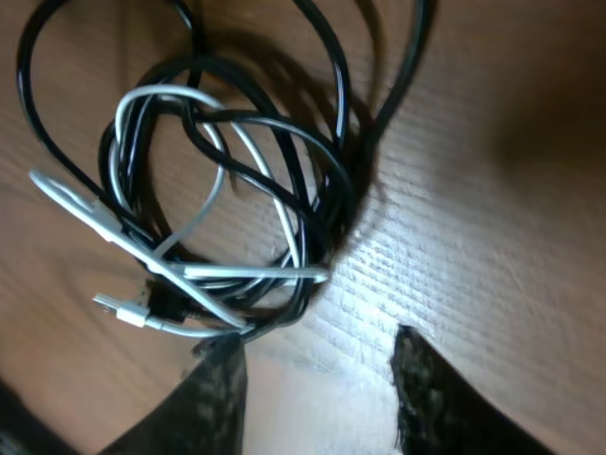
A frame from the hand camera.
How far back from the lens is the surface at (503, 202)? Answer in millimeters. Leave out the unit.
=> 127
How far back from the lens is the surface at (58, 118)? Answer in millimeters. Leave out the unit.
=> 213
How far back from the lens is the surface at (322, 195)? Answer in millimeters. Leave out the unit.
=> 149
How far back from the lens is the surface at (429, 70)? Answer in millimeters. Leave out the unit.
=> 125
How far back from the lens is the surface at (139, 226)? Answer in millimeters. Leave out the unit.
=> 194
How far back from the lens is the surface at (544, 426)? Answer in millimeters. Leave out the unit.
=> 141
